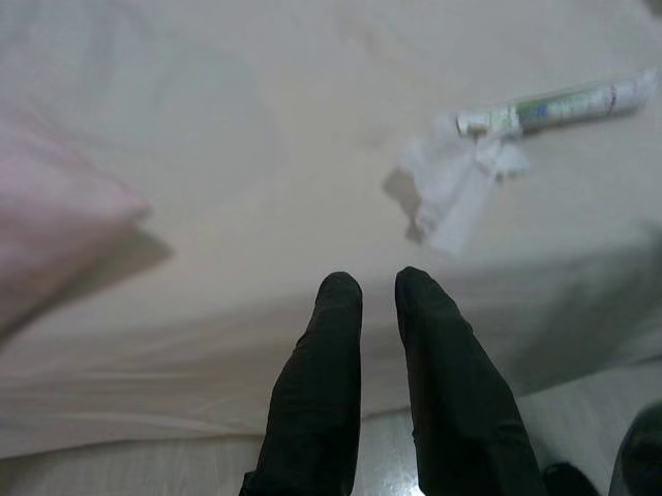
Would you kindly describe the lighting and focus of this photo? Dim lighting, slightly blurry
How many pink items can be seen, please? One pink item
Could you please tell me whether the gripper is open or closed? The gripper is slightly open.
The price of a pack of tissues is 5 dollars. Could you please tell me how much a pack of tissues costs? A pack of tissues costs 5 dollars.
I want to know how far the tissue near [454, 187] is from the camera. 30.4 cm
